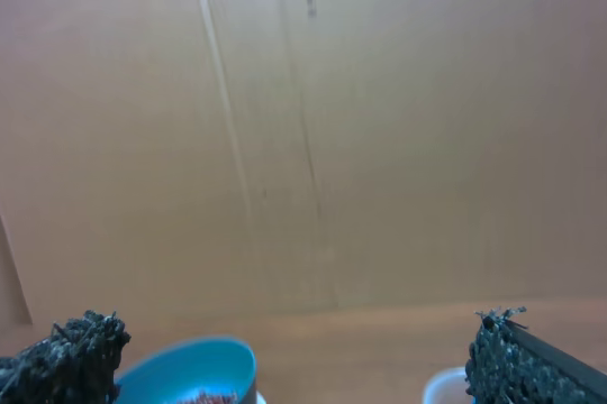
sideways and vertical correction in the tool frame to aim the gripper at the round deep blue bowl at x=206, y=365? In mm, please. 112 millimetres left, 288 millimetres down.
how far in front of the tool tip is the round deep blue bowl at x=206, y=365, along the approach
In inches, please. 9.4 inches.
